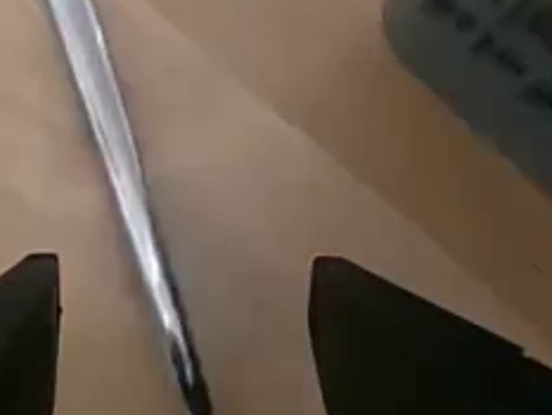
- Judging by depth only, is pixel (x=361, y=401) nearer to the viewer than pixel (x=10, y=119)?
1: Yes 2: No
- 1
- Could you estimate how far pixel (x=93, y=72) is from the camera?
1: 14.9 cm 2: 24.2 cm
- 1
- What is the depth value of pixel (x=377, y=107)?
1: 16.0 cm 2: 7.7 cm 3: 33.4 cm
- 1
- Looking at this photo, what's the depth of pixel (x=183, y=409)?
1: 13.9 cm 2: 22.0 cm
- 1
